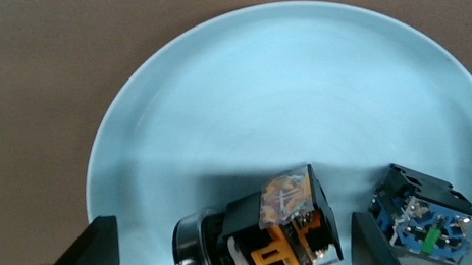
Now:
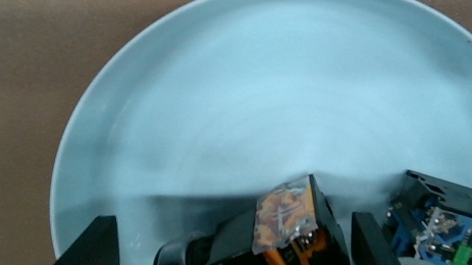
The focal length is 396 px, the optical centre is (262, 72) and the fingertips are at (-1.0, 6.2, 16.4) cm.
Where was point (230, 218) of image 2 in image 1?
[238, 199]
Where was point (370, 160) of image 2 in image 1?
[360, 153]
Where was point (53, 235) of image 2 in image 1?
[87, 199]
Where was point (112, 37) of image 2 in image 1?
[142, 39]
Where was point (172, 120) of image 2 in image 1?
[193, 111]
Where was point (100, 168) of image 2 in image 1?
[130, 146]
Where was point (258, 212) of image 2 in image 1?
[263, 195]
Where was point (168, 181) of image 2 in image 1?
[188, 161]
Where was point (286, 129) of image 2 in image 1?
[290, 124]
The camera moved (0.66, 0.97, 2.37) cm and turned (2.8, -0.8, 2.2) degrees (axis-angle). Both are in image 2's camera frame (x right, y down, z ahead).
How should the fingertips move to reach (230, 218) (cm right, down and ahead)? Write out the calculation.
In image 1: (238, 199)
Lens distortion: small
Without the rotation = (238, 199) rotated by (-2.8, 0.8, -2.2) degrees = (249, 221)
Parallax in x = 249 - 230 = 19 px
Pixels from centre = 249 - 262 = -13 px
Depth = (focal length * move right - pixels from centre * move ahead) / parallax = (396 * 0.66 - (-13) * 2.37) / 19 = (261.36 - (-30.81)) / 19 = 292.17 / 19 = 15.4 cm
Right of the camera = (x - centre x) * depth / focal length = (230 - 262) * 15.4 / 396 = -1.2 cm
Down from the camera = (y - centre y) * depth / focal length = (218 - 72) * 15.4 / 396 = 5.7 cm
From the fingertips = (right, down, depth) - fingertips = (-1.2, 5.7, 15.4) - (-1.0, 6.2, 16.4) = (-0.2, -0.5, -1.0) cm
If I closed now, would that point be between the fingertips? yes
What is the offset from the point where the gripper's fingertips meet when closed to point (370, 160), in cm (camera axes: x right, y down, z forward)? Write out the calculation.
In image 1: (360, 153)
Lens distortion: small
Without the rotation = (360, 153) rotated by (-2.8, 0.8, -2.2) degrees = (370, 170)
Parallax in y = 170 - 160 = 10 px
Pixels from centre = 170 - 72 = 98 px
Depth = (focal length * move down - pixels from centre * move ahead) / parallax = (396 * 0.97 - 98 * 2.37) / 10 = (384.12 - 232.26) / 10 = 151.86 / 10 = 15.2 cm
Right of the camera = (x - centre x) * depth / focal length = (370 - 262) * 15.2 / 396 = 4.1 cm
Down from the camera = (y - centre y) * depth / focal length = (160 - 72) * 15.2 / 396 = 3.4 cm
From the fingertips = (right, down, depth) - fingertips = (4.1, 3.4, 15.2) - (-1.0, 6.2, 16.4) = (5.1, -2.8, -1.2) cm
If I closed now, would that point be between the fingertips? no
